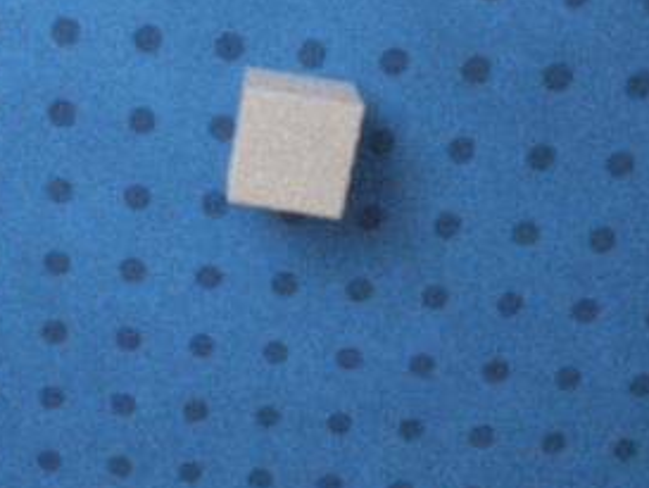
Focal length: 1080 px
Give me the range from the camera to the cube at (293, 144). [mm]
The cube at (293, 144) sits about 413 mm away.

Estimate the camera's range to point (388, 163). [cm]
The camera is 46.5 cm from point (388, 163).

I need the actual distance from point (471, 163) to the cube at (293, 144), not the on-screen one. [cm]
roughly 9.2 cm

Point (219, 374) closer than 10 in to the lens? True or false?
false

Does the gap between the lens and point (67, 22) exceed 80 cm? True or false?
false

